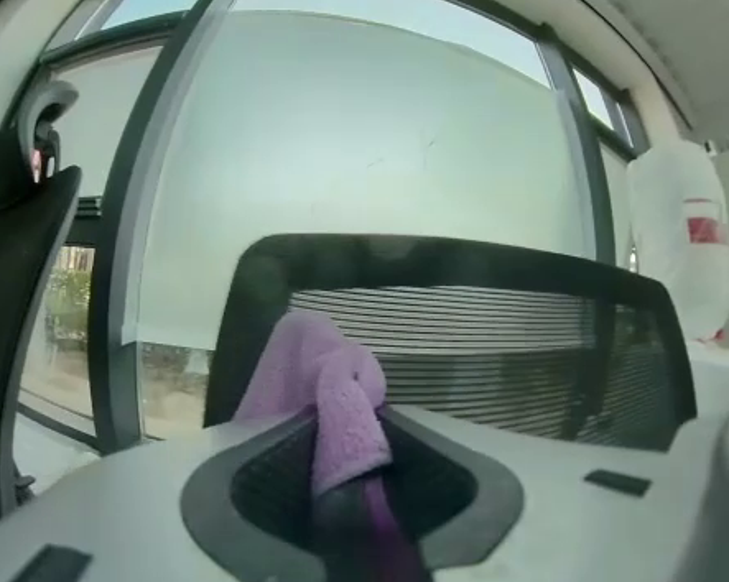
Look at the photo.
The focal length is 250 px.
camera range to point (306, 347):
4.6 inches.
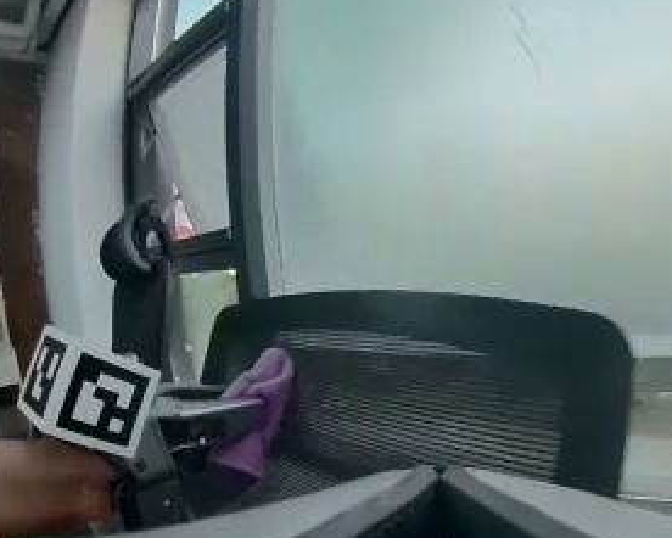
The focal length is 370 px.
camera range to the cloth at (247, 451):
13.1 inches.
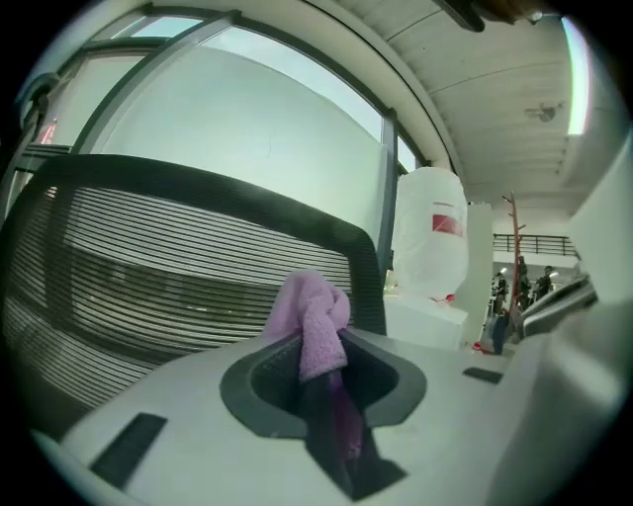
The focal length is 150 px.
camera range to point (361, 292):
6.4 inches.
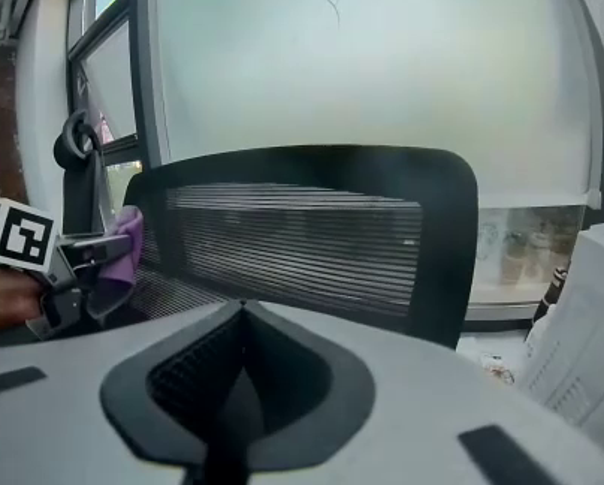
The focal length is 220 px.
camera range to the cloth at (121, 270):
10.1 inches.
